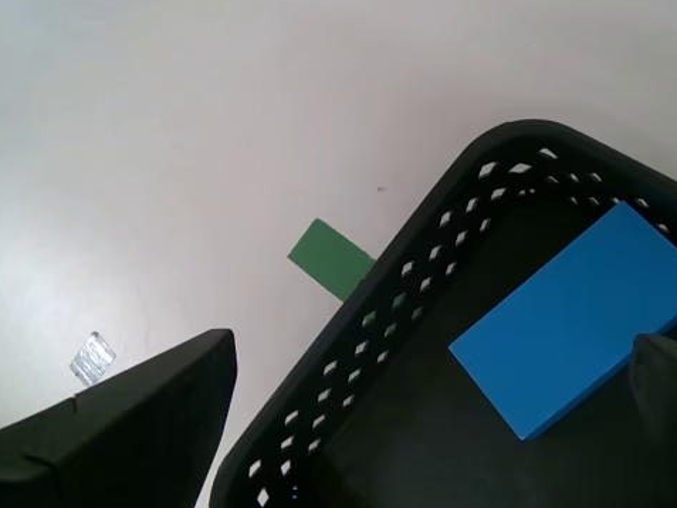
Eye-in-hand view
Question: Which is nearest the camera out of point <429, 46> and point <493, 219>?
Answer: Point <493, 219>.

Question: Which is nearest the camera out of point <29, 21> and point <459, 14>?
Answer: Point <459, 14>.

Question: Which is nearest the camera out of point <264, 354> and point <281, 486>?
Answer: Point <281, 486>.

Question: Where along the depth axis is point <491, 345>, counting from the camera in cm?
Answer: 20.4 cm.

